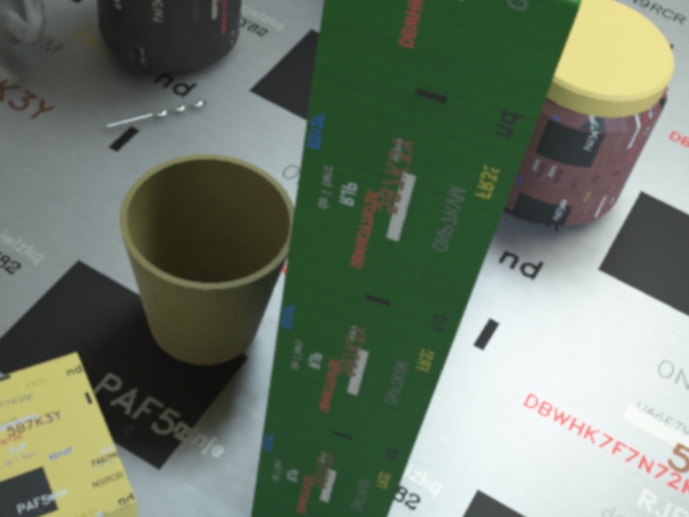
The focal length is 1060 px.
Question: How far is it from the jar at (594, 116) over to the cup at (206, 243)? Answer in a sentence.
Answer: It comes to 20.4cm.

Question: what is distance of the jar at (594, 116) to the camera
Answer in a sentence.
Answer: That's 53.0cm.

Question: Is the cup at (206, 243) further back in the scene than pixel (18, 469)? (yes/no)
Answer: yes

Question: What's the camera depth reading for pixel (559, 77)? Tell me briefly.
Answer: Looks like 52.2cm.

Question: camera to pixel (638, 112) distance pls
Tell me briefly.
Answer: Roughly 53.2cm.

